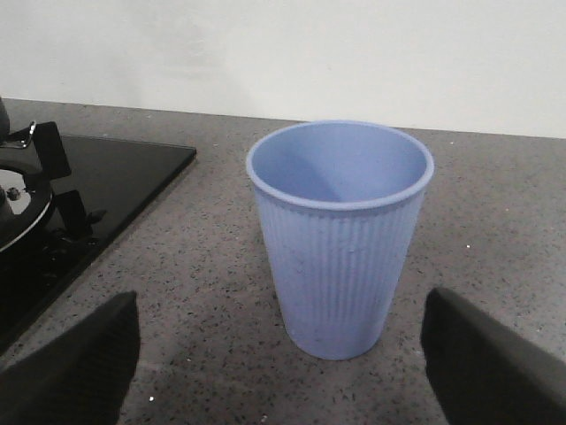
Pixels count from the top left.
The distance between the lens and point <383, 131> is 22 cm.
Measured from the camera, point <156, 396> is 22 cm away.
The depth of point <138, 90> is 54 cm.
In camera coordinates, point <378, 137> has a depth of 22 cm.
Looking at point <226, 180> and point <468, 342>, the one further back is point <226, 180>.
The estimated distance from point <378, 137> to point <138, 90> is 41 cm.
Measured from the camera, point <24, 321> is 26 cm away.
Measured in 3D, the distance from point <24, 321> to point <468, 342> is 26 cm.
